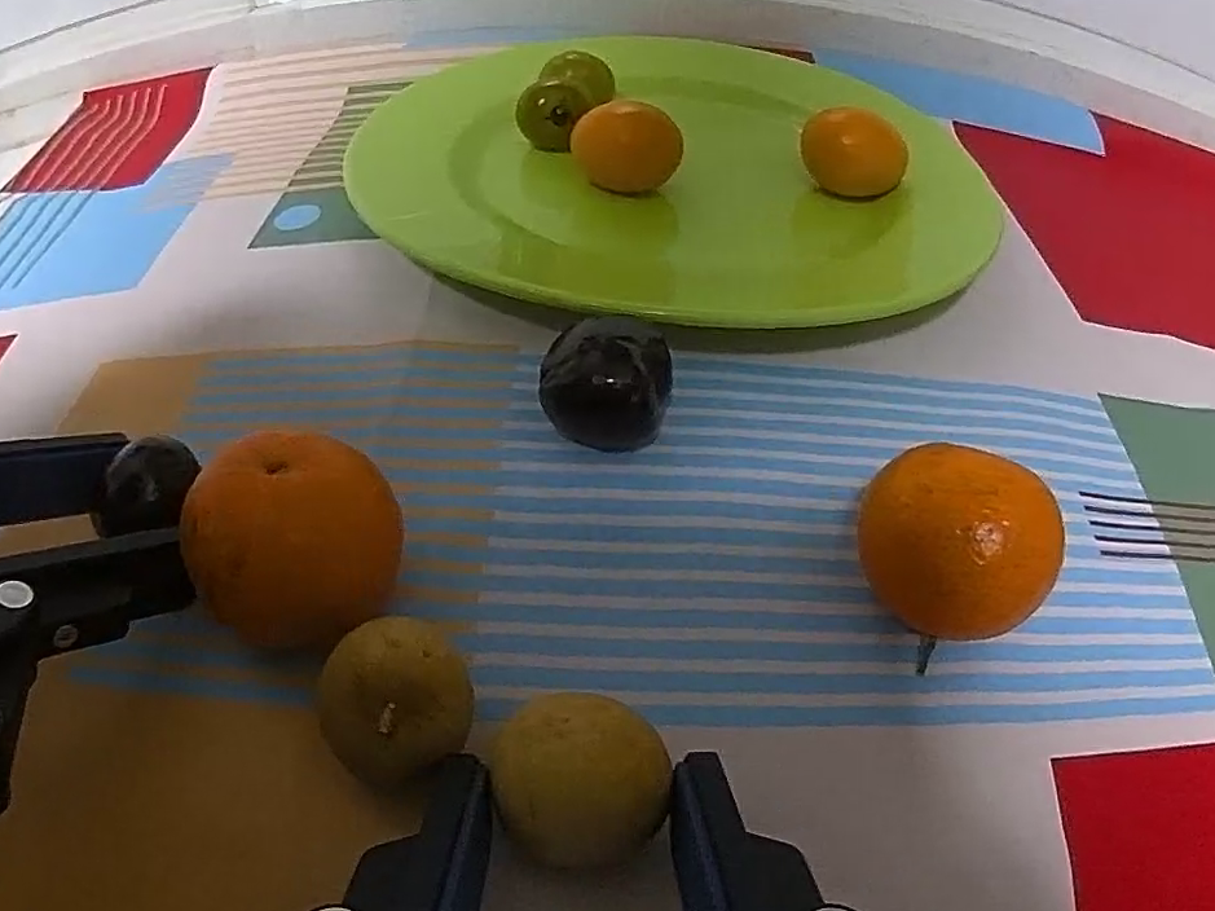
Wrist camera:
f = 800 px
- need width of the yellow-green fruit seen at column 579, row 768
- 2.6 centimetres
- Can you measure the yellow-green fruit seen at column 579, row 768 to the round green plate seen at column 736, row 242?
- 17.5 centimetres
- depth of the yellow-green fruit seen at column 579, row 768
- 11.0 centimetres
